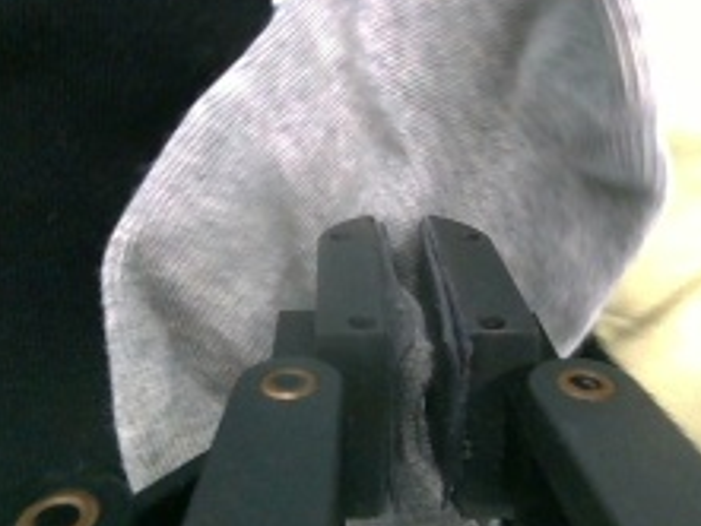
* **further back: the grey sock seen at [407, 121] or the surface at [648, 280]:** surface at [648, 280]
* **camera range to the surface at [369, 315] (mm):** 82
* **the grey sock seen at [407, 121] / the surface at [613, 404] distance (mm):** 52
